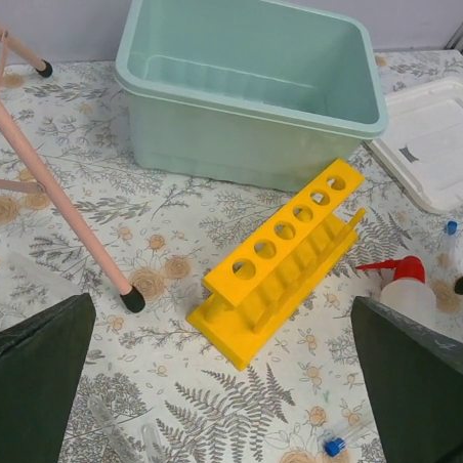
- Splitting the image down the middle, would the left piece hold less or more of the bottle at x=408, y=296 than the right piece?
- less
- To push the blue cap at x=335, y=446 away from the bottle at x=408, y=296, which side of the blue cap at x=335, y=446 does my hand go on, left or right, from the camera's view?
- right
- If you scatter-plot the objects' pixel coordinates on matplotlib's default y-up axes without inverting them, which of the blue cap at x=335, y=446 or the bottle at x=408, y=296 is plotted higher?
- the blue cap
